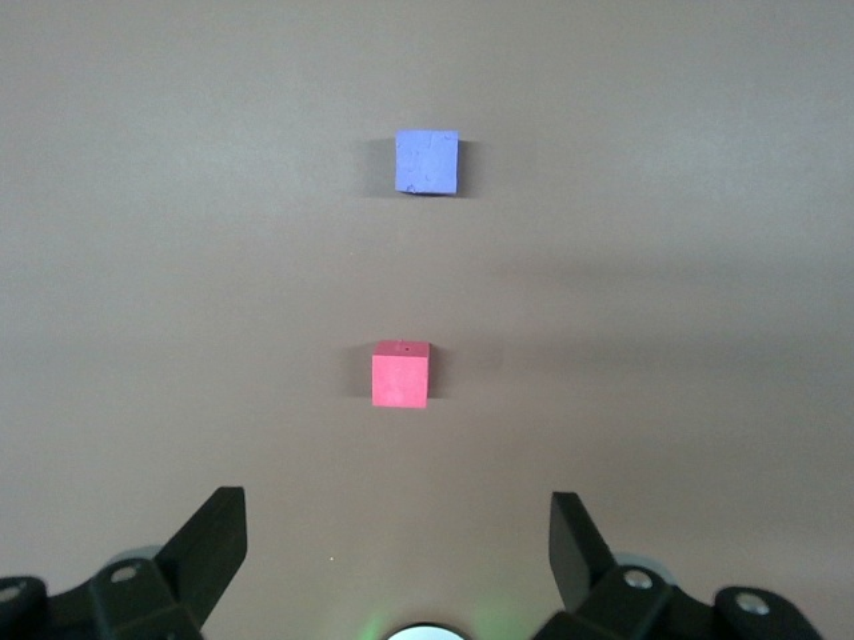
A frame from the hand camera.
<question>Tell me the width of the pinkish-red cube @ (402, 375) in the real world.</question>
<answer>about 64 millimetres</answer>
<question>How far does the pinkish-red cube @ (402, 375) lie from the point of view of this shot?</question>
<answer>about 562 millimetres</answer>
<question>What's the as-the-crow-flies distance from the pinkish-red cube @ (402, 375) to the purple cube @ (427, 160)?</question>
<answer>about 225 millimetres</answer>
